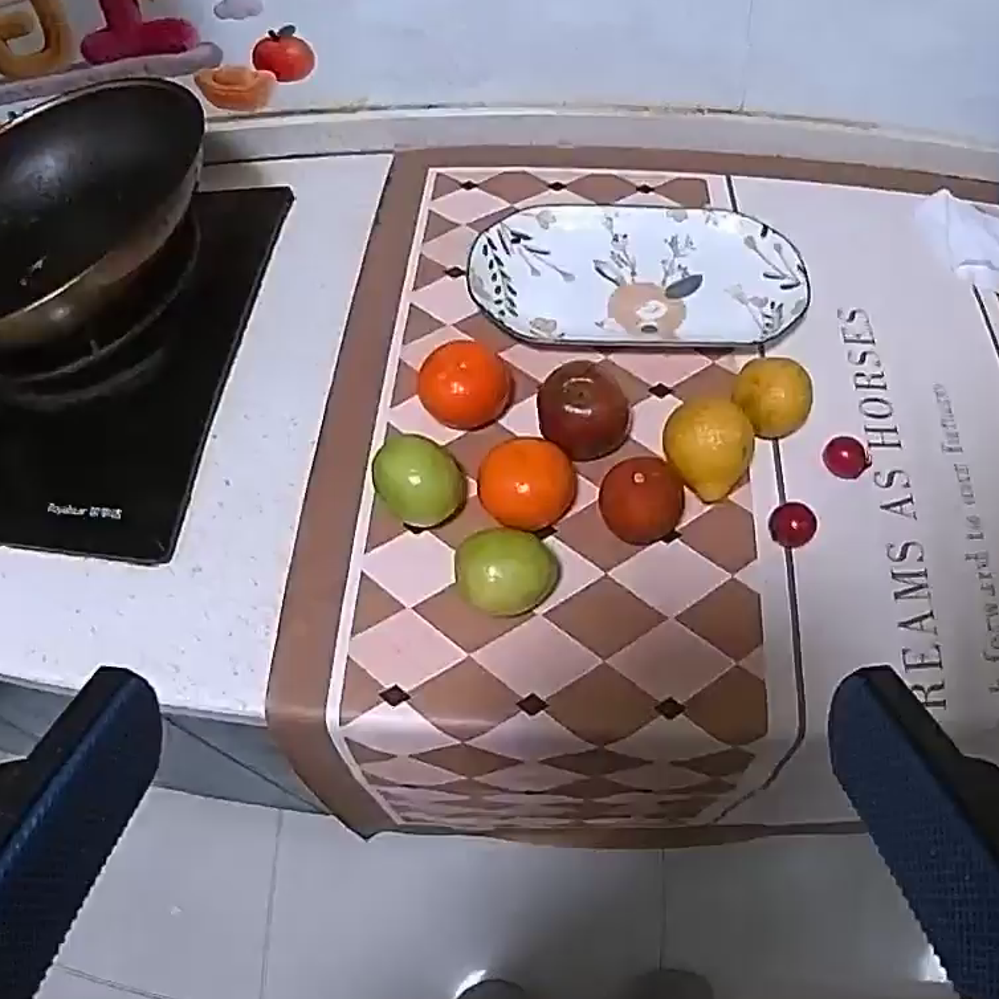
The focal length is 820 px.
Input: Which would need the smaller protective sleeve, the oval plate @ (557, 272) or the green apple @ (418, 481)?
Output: The green apple
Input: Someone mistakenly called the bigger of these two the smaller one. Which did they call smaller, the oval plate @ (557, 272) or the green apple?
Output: The oval plate
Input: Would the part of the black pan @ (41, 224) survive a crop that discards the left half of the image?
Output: No
